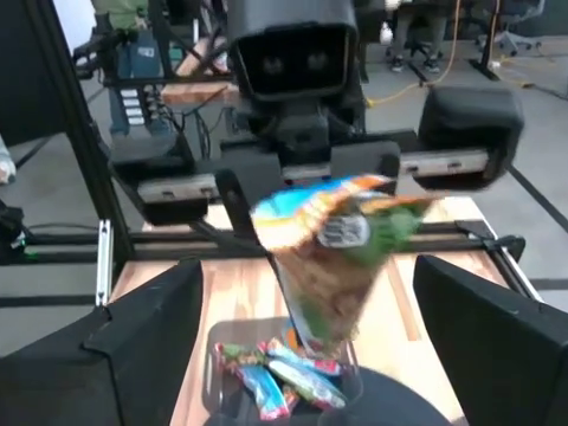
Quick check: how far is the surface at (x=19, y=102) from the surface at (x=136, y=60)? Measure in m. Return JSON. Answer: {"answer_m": 1.871}
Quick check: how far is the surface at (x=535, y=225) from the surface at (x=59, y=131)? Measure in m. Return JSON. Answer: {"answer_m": 3.647}
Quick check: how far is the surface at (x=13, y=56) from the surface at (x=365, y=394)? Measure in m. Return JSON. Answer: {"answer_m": 3.439}
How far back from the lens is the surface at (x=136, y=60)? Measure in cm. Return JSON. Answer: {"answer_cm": 176.2}
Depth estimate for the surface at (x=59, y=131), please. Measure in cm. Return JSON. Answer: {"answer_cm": 332.2}
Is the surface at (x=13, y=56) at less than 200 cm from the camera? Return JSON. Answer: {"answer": false}
